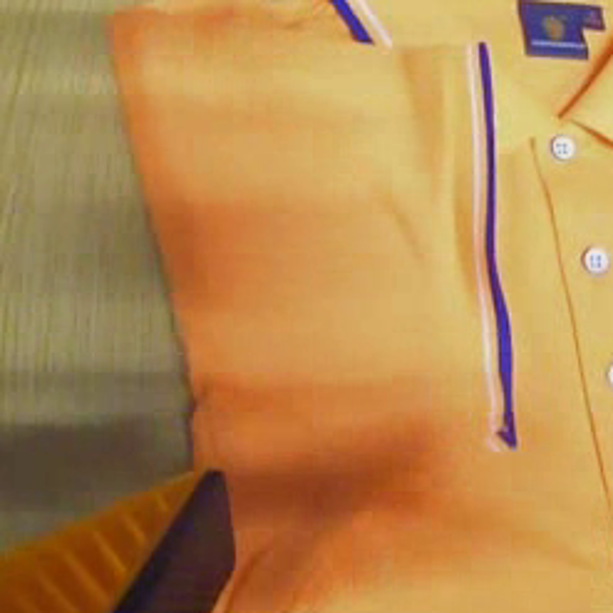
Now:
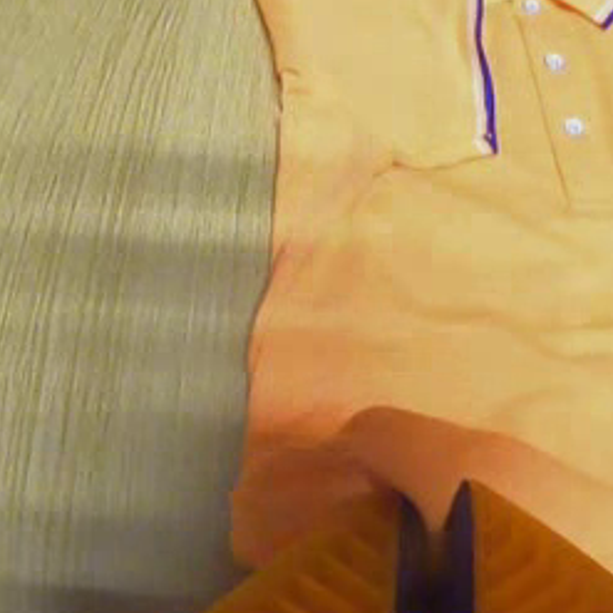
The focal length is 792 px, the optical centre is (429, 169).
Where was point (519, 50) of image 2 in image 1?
[546, 243]
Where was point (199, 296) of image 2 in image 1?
out of view
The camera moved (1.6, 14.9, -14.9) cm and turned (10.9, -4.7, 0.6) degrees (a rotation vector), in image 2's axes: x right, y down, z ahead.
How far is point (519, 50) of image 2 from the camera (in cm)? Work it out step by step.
In image 1: (546, 243)
Lens distortion: too large to triangulate
Depth ≈ 41.2 cm
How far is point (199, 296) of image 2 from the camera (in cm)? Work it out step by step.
In image 1: out of view, so can't triangulate
Depth ≈ 28.0 cm
